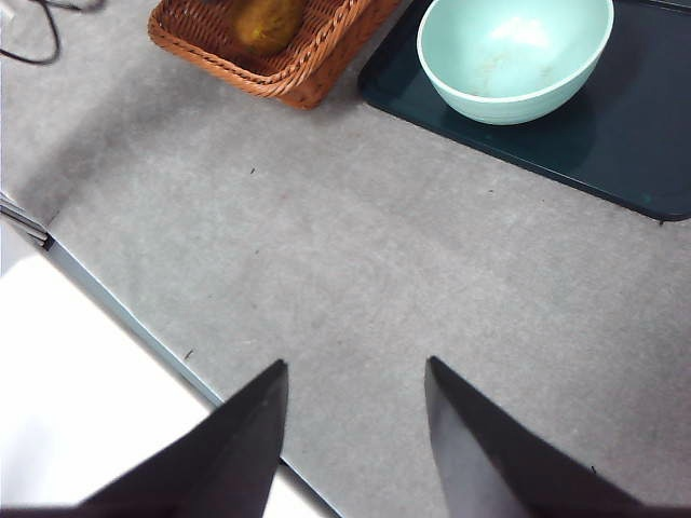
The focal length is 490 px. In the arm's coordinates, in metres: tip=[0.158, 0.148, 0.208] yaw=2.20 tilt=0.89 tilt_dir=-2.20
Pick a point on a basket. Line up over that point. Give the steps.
Basket: pixel (188, 27)
Going straight down, the gripper lands at: (467, 448)
Error right in the picture ≈ -0.211 m
Error up in the picture ≈ 0.365 m
Picture right, in the arm's axes = (cos(yaw), sin(yaw)) = (cos(2.20), sin(2.20)) = (-0.589, 0.808)
Picture up, in the arm's axes = (-sin(yaw), cos(yaw)) = (-0.808, -0.589)
Move = error right * picture right + error up * picture up = -0.211 * (-0.589, 0.808) + 0.365 * (-0.808, -0.589) = (-0.171, -0.385) m
Goal = tip + move = (0.158, 0.148) + (-0.171, -0.385) = (-0.013, -0.237) m
Distance to move = sqrt((-0.171)^2 + (-0.385)^2) = 0.421 m
Lined up before moving (within 0.02 m)? 0.421 >= 0.02, so no
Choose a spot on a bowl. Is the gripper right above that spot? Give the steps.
Bowl: pixel (504, 62)
Going straight down, the gripper lands at: (467, 448)
Error right in the picture ≈ 0.057 m
Error up in the picture ≈ 0.268 m
Picture right, in the arm's axes = (cos(yaw), sin(yaw)) = (cos(2.20), sin(2.20)) = (-0.589, 0.808)
Picture up, in the arm's axes = (-sin(yaw), cos(yaw)) = (-0.808, -0.589)
Move = error right * picture right + error up * picture up = 0.057 * (-0.589, 0.808) + 0.268 * (-0.808, -0.589) = (-0.250, -0.112) m
Goal = tip + move = (0.158, 0.148) + (-0.250, -0.112) = (-0.092, 0.036) m
Distance to move = sqrt((-0.250)^2 + (-0.112)^2) = 0.274 m
Lined up (within 0.02 m)? 0.274 >= 0.02, so no
